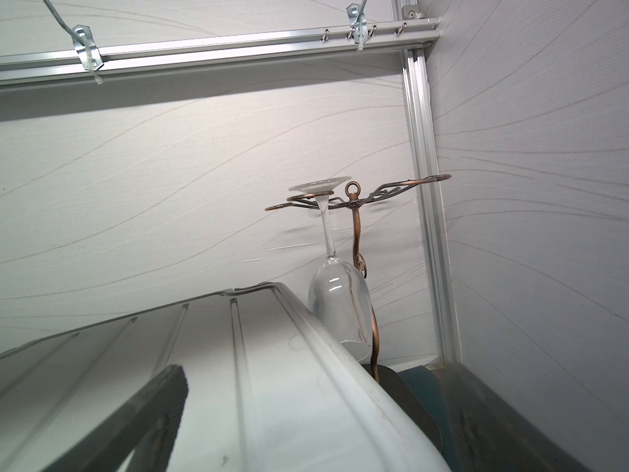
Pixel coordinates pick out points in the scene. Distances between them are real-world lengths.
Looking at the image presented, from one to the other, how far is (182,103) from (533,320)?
23.76 inches

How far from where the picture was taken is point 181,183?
0.443 meters

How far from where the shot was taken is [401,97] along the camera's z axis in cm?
50.2

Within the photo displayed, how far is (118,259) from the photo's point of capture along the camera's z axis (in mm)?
433

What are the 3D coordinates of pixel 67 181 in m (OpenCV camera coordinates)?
(-0.402, -0.083, 0.410)

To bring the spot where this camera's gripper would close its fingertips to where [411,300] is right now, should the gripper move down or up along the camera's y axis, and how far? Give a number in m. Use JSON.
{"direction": "down", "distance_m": 0.074}

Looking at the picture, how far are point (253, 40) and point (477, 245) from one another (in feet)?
1.520

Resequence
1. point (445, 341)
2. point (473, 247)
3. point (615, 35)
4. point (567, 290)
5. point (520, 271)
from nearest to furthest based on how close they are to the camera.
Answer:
point (615, 35) < point (567, 290) < point (520, 271) < point (473, 247) < point (445, 341)

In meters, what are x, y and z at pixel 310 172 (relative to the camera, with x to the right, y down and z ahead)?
(-0.008, -0.108, 0.482)

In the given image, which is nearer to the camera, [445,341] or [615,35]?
[615,35]

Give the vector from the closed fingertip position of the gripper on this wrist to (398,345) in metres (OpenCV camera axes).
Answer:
(0.176, 0.162, 0.464)

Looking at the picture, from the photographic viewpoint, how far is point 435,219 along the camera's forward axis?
0.519 metres

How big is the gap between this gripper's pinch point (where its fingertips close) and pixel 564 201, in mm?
360

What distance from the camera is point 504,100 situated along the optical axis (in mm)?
366

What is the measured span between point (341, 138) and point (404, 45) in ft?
0.586

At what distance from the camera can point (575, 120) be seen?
0.288 metres

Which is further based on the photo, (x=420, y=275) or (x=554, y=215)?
(x=420, y=275)

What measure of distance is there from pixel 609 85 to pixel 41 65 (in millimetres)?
680

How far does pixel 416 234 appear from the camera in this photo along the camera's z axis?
546mm

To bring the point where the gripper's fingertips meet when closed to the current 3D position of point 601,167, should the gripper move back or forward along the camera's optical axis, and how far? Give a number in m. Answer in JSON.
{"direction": "forward", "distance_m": 0.176}

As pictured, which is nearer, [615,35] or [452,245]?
[615,35]

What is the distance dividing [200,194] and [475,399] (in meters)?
0.457

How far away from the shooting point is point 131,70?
1.253 feet

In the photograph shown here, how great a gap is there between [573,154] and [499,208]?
108 mm

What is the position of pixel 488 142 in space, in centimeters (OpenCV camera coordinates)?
(25.3, -12.8, 39.8)

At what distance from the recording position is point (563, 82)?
29.6cm

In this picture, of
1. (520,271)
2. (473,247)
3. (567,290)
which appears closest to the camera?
(567,290)
